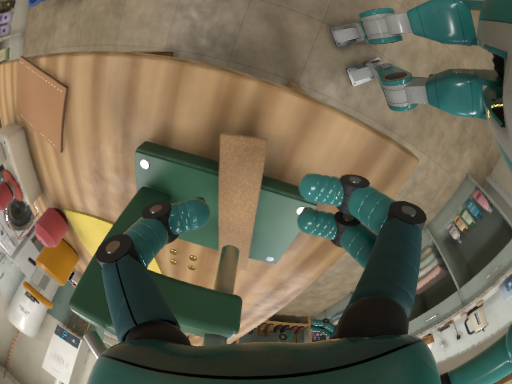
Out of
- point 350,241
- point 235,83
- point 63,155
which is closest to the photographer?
point 350,241

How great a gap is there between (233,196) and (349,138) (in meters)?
0.13

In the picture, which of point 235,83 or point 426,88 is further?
point 426,88

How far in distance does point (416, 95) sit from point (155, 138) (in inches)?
24.07

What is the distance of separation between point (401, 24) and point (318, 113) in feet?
1.50

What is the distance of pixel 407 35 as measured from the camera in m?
0.59

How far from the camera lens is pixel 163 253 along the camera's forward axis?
32.4 cm

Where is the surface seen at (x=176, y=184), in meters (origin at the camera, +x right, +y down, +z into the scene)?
(-0.082, -0.008, 0.198)

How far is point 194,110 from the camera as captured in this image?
17.5 centimetres

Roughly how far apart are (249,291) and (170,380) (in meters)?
0.40

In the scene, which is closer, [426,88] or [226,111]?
[226,111]

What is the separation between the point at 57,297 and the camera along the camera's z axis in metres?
1.64

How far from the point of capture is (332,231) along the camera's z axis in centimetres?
10.5

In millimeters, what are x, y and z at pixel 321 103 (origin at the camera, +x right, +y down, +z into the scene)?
(61, -82, 169)

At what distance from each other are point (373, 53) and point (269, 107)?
37.64 inches

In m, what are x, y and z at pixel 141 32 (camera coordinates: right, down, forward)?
(-0.574, -0.800, 0.675)

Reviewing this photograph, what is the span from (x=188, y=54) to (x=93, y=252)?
0.90 m

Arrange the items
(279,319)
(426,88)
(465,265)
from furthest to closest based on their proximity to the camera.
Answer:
1. (279,319)
2. (465,265)
3. (426,88)

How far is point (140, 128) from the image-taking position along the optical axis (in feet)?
0.61

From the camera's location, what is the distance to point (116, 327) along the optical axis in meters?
0.04

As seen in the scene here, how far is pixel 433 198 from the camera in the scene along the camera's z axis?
1.16 m

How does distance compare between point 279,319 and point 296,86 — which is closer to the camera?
point 296,86

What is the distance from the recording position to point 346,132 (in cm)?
17.8
